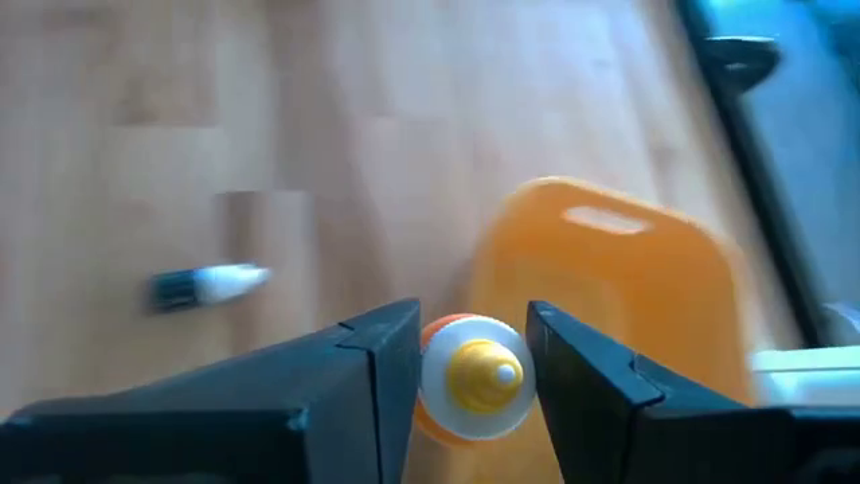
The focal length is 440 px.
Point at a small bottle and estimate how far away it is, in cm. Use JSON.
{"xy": [202, 285], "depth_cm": 20.3}
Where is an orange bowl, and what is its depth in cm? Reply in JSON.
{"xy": [606, 291], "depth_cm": 29.2}
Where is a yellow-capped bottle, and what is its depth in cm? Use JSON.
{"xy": [469, 379], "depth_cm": 9.0}
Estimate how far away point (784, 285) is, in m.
0.357
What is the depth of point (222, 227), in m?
0.227
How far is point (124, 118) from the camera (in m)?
0.226
